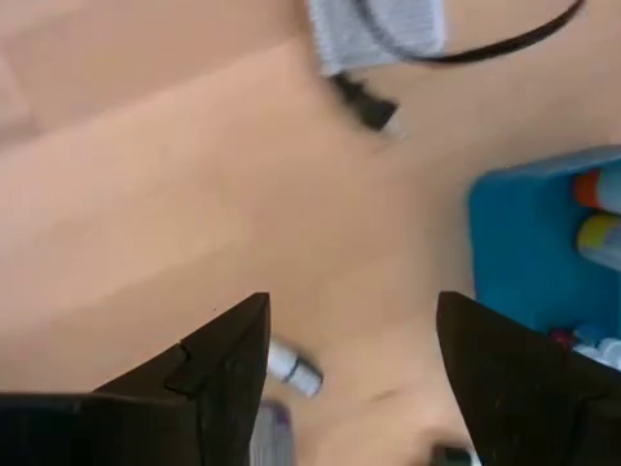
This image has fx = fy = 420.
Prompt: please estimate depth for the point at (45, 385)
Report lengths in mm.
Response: 260

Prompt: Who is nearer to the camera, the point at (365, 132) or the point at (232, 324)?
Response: point at (232, 324)

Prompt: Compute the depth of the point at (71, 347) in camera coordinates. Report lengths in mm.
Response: 256

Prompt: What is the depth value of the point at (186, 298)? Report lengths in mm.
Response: 260

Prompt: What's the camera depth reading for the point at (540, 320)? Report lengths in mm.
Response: 303

